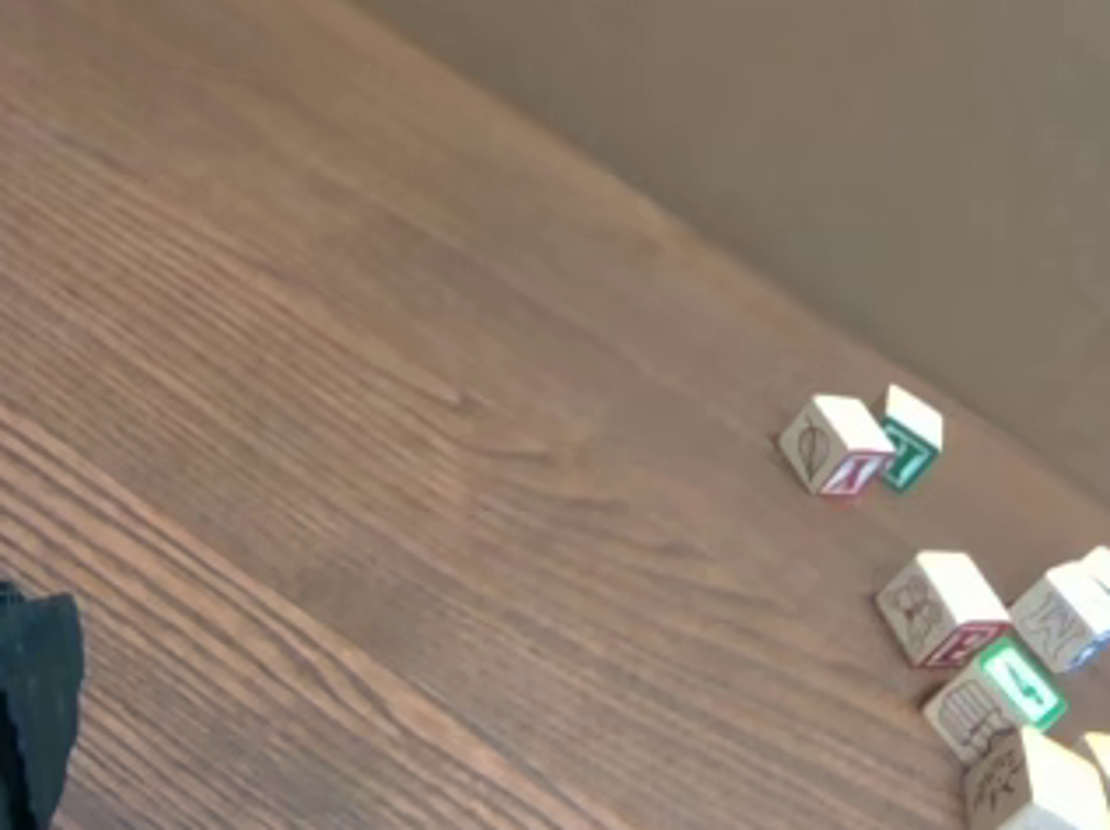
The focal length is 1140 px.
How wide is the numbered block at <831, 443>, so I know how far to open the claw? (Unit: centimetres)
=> Just about 3.9 centimetres.
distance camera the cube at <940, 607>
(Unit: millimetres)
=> Roughly 412 millimetres from the viewpoint.
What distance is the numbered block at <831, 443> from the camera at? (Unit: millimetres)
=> Its depth is about 471 millimetres.
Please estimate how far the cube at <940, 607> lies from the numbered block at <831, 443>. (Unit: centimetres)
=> I get 8.2 centimetres.
